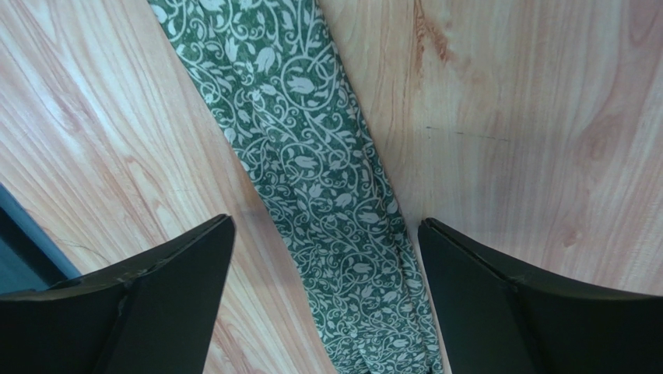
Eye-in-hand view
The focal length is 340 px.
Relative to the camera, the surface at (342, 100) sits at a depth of 5 in.
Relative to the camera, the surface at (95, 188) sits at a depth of 6 in.
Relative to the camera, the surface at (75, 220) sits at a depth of 7 in.
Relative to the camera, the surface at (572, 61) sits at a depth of 4 in.
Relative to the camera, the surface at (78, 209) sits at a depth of 7 in.
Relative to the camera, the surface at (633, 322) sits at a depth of 2 in.
